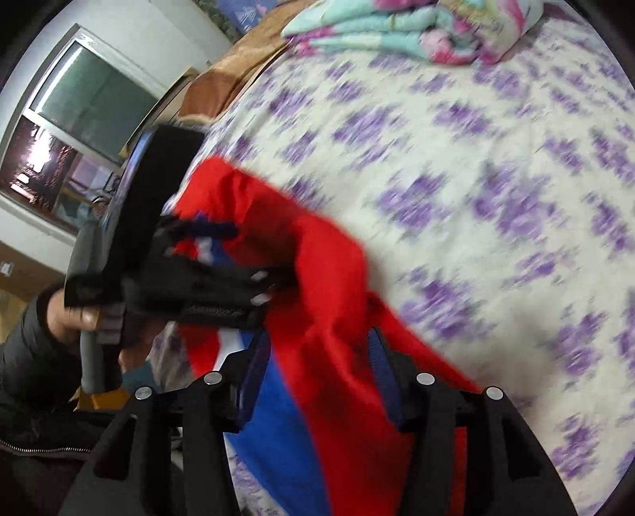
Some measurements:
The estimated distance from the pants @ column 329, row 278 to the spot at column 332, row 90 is 10 inches.
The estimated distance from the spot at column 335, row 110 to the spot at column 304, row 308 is 9 inches.
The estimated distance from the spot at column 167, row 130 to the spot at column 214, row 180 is 6 inches.
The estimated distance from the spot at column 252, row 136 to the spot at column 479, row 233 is 12 inches.
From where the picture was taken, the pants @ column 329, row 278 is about 6 inches away.
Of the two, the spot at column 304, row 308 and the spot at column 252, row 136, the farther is the spot at column 252, row 136.
